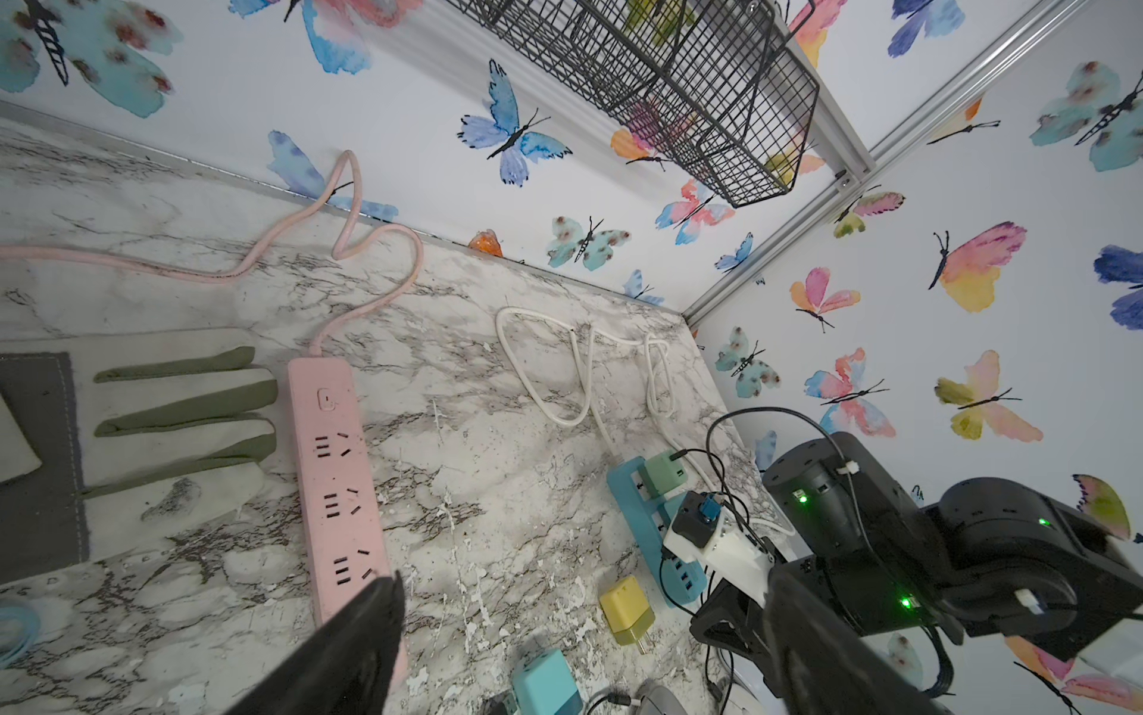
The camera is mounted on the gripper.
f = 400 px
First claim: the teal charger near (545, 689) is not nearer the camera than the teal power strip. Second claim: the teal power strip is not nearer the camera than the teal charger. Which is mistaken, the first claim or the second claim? The first claim
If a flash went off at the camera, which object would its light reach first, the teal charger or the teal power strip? The teal charger
